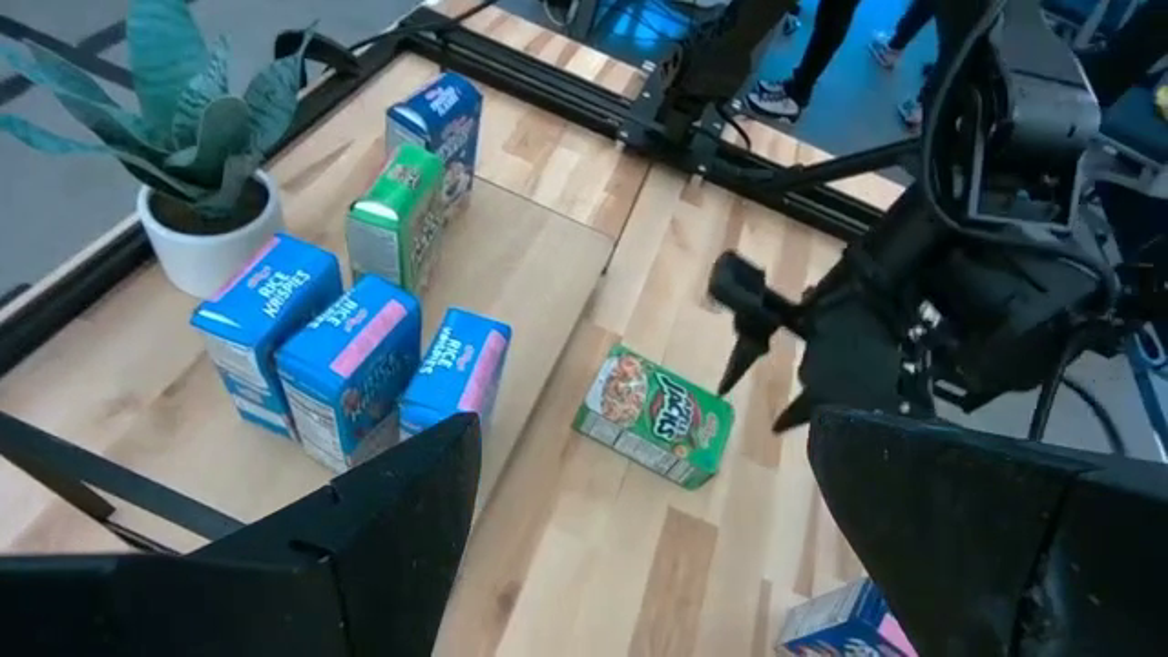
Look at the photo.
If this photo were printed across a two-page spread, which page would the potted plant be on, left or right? left
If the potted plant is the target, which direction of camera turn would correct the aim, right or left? left
